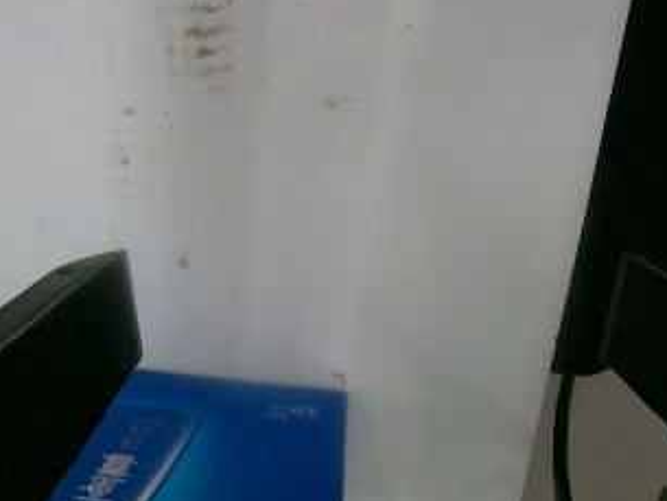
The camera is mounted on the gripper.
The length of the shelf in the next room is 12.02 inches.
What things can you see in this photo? A blue box with pale printing, a stained white surface, two dark gripper jaws, and a black object with a cable at the right.
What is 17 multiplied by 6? 102
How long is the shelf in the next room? 12.02 inches
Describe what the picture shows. A gripper's two dark jaws reach over a white surface with brown stains, with something blue and printed near the bottom left.
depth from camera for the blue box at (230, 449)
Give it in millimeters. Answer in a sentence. Measured from the camera, the blue box at (230, 449) is 275 millimeters away.
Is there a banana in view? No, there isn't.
